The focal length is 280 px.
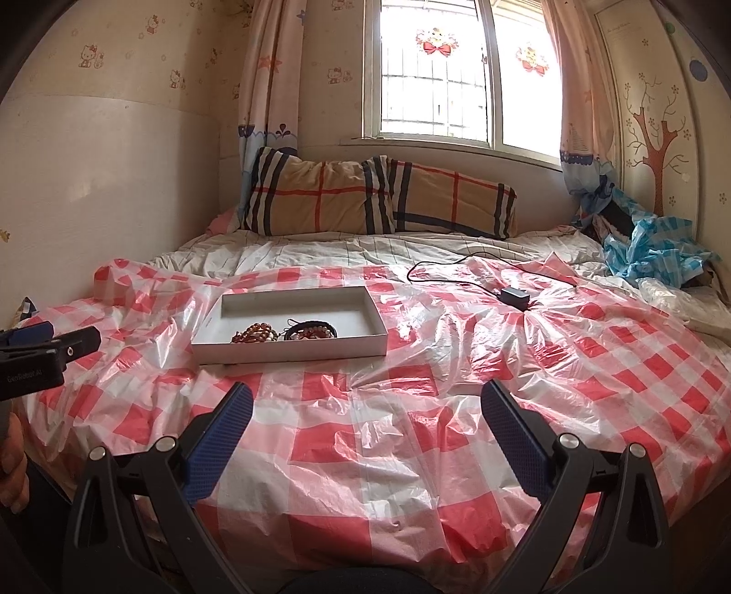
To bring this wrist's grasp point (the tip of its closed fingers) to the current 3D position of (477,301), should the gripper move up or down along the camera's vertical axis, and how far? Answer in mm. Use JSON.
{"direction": "up", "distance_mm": 46}

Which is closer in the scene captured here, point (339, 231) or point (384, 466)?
point (384, 466)

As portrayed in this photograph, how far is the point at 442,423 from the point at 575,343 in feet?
1.013

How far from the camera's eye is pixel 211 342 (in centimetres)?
41.0

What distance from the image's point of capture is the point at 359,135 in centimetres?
115.2

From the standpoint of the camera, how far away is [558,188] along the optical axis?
1139 mm

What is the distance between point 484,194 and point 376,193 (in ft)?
1.569

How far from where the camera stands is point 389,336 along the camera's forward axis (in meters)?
0.442

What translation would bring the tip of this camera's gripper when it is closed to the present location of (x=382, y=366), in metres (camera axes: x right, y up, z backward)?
(0.020, -0.045, -0.248)

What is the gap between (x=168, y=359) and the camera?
14.08 inches

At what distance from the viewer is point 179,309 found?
46.2 cm

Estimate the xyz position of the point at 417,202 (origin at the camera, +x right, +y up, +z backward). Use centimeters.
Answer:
(21.0, 43.3, -109.9)

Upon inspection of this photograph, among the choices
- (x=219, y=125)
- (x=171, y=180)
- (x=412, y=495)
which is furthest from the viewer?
(x=219, y=125)

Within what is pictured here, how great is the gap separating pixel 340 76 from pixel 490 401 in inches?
59.06

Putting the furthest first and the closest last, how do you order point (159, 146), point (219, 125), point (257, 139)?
point (219, 125), point (257, 139), point (159, 146)

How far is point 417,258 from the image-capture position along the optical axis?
0.885 meters

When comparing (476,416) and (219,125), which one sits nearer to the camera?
(476,416)

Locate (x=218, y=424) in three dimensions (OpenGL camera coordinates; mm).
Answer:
(-48, -38, -75)

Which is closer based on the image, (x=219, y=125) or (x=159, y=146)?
(x=159, y=146)

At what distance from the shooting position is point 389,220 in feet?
3.642

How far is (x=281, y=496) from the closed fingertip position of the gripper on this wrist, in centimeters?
12.1

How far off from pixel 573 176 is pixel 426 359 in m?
1.343

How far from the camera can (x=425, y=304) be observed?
517 millimetres

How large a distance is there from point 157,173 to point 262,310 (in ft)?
2.821

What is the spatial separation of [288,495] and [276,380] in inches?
7.48

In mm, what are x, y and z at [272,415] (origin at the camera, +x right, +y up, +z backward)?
(-100, -115, -271)

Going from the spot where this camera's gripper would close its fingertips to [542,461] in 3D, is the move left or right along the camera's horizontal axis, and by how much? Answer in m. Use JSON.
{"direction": "right", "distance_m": 0.046}
